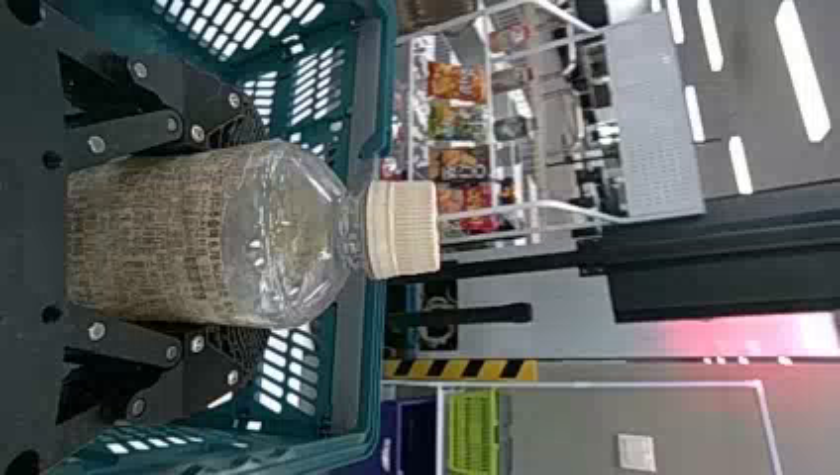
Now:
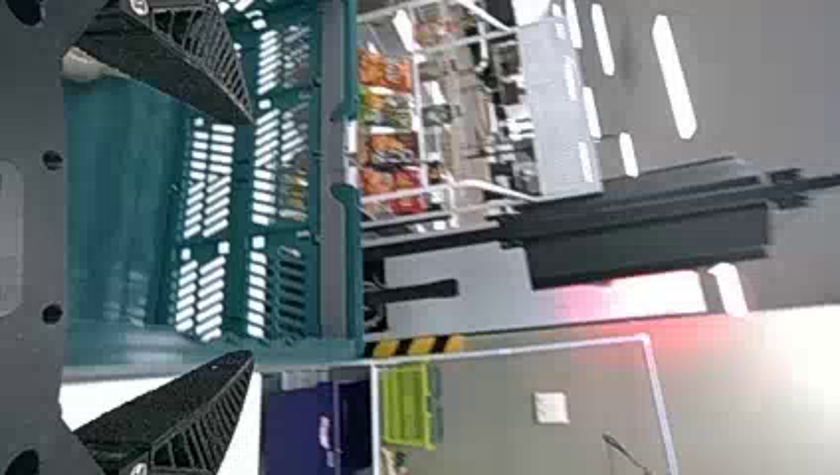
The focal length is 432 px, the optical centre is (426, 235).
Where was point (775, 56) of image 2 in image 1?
out of view
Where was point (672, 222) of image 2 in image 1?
[799, 253]
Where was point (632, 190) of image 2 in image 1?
[744, 213]
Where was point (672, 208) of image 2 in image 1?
[799, 237]
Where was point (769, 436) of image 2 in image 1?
out of view
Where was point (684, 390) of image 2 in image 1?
[814, 454]
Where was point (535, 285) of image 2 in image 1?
[619, 319]
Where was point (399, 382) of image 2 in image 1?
[465, 409]
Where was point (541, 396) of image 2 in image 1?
[626, 440]
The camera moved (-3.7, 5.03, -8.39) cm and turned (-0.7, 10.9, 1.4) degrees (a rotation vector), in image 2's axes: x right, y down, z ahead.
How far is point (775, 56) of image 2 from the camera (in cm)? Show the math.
Same point in image 1: out of view, so can't triangulate
Estimated depth ≈ 263.0 cm
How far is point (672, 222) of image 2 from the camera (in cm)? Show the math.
Same point in image 1: (799, 253)
Lens distortion: small
With the camera's turn undone = (799, 253) rotated by (0.7, -10.9, -1.4) degrees = (675, 239)
Disparity in y = 239 - 222 = 17 px
Pixels from centre = 239 - 235 = 4 px
Depth = (focal length × move down - pixels from centre × move ahead) / disparity = (432 × 5.03 - 4 × (-8.39)) / 17 = (2172.96 - (-33.56)) / 17 = 2206.52 / 17 = 129.8 cm
